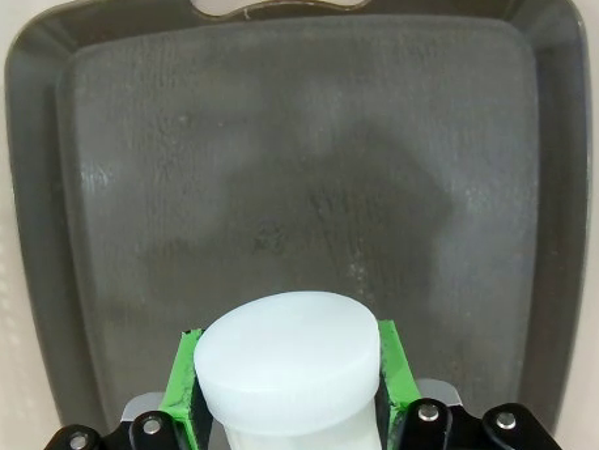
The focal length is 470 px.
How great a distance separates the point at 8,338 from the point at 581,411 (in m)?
0.38

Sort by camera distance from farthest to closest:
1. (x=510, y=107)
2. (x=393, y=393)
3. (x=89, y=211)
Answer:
(x=89, y=211) > (x=510, y=107) > (x=393, y=393)

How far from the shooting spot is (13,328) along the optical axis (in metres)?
0.26

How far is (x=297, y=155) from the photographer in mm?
230

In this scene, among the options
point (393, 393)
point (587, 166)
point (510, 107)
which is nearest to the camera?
point (393, 393)

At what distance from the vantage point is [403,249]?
236 millimetres

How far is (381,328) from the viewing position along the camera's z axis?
0.14 metres

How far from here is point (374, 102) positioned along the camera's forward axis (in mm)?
222

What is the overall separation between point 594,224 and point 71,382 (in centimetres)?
31.2

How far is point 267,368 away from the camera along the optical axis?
117mm

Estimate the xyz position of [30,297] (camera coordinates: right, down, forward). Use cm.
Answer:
(-14.5, 3.8, 22.5)

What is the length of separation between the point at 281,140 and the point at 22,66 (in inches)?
5.52

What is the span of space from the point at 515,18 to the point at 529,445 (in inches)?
7.75

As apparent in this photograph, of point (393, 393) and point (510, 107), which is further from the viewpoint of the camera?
point (510, 107)

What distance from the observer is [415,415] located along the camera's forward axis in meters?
0.10

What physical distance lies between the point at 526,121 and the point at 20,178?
260 millimetres

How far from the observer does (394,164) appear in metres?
0.23

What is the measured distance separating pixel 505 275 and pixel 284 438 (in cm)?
16.8

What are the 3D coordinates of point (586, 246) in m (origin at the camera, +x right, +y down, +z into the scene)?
(0.139, 0.009, 0.200)

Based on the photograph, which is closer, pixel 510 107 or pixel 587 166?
pixel 587 166

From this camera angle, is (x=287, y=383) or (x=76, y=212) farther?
(x=76, y=212)

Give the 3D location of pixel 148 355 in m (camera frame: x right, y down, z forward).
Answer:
(-0.087, 0.075, 0.258)

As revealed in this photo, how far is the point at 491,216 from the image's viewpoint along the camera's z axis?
0.752 ft
